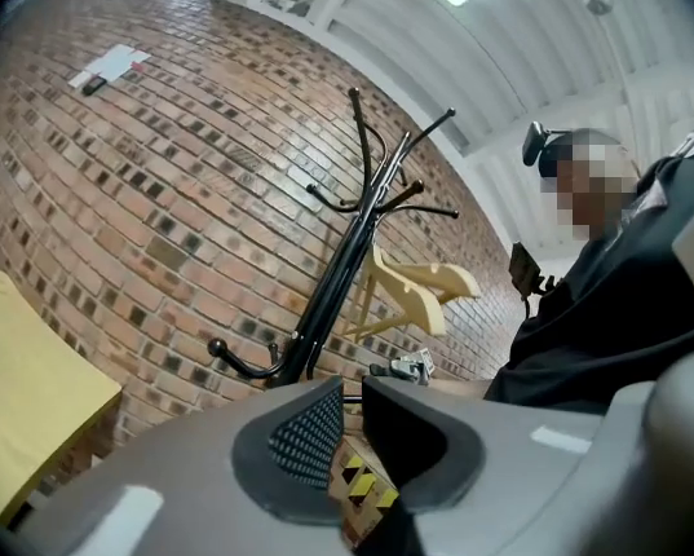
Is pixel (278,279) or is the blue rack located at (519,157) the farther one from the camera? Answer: I don't see any blue rack in this image.
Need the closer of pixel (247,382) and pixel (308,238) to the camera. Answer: Pixel (247,382).
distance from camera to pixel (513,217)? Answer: ~1627mm.
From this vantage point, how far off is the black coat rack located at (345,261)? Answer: ~328mm.
